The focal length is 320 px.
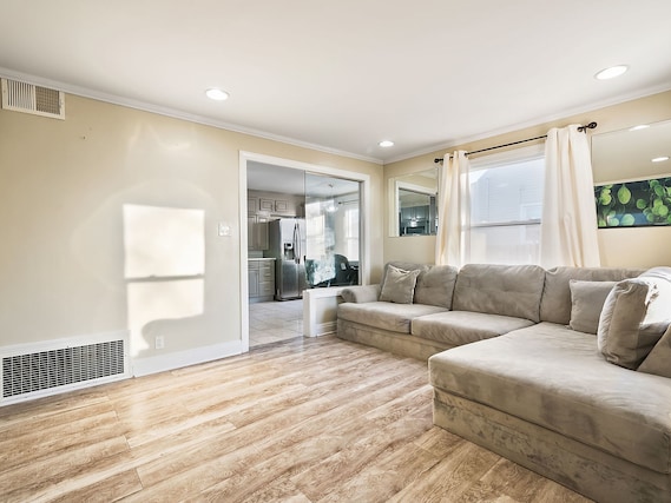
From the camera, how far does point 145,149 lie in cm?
282

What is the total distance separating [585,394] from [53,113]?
385 cm

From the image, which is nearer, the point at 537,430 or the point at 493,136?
the point at 537,430

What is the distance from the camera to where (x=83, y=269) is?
2.51 m

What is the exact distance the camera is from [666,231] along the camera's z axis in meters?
2.72

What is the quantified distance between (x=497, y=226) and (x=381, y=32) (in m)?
2.60

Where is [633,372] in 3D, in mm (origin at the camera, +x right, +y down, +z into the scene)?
(1483, 607, 1680)

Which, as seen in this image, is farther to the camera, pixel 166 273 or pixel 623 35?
pixel 166 273

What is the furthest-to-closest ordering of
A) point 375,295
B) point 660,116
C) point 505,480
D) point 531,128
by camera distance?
point 375,295
point 531,128
point 660,116
point 505,480

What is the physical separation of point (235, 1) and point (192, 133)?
1.69 metres

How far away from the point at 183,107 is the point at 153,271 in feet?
5.05

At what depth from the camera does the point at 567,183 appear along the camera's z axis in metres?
3.11

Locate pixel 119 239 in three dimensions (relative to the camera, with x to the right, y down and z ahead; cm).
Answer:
(-187, -10, 267)

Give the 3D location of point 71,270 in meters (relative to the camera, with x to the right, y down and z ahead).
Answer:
(-2.13, 0.15, 2.46)

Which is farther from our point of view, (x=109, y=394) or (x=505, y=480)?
(x=109, y=394)

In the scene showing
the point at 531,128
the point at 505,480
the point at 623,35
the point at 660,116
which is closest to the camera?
the point at 505,480

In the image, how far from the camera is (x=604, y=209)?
300cm

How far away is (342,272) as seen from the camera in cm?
469

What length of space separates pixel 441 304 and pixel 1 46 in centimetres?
423

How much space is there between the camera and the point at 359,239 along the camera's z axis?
478cm

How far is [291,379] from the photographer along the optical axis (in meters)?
2.70

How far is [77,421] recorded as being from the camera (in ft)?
6.58

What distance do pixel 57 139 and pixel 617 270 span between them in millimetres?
4591
